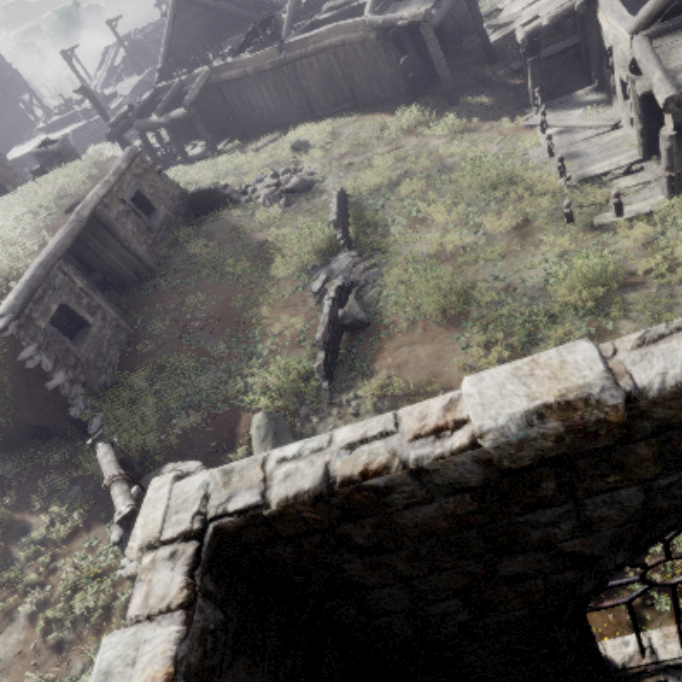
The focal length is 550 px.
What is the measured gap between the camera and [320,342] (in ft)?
38.8

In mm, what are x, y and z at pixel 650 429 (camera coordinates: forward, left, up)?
(2845, -1613, -449)

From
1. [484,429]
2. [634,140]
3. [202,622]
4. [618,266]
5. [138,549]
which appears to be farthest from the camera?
[634,140]

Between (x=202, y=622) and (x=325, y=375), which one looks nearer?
(x=202, y=622)

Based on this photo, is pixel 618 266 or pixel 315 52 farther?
pixel 315 52

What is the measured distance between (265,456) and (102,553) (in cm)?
799

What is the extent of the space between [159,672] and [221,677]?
1.33 feet

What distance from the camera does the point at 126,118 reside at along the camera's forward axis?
98.7ft

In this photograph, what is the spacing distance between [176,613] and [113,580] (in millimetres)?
7661

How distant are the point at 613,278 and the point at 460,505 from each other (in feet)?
33.5

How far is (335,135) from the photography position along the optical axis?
2175cm

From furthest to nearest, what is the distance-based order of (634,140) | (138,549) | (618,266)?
(634,140) > (618,266) > (138,549)

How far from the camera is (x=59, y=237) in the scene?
13.4 meters

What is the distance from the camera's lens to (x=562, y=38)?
2355cm

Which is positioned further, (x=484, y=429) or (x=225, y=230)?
(x=225, y=230)

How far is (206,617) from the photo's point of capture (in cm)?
309

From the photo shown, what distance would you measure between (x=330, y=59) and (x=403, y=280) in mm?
13578

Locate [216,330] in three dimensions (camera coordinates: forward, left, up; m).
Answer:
(13.95, 3.07, 0.32)

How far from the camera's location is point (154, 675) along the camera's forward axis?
2791 mm

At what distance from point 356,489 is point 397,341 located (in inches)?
359

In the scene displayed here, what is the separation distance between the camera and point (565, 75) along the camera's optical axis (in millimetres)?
20905

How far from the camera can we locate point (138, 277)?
16.1 metres

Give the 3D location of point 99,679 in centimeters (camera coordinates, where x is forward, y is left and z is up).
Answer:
(289, 117, -163)
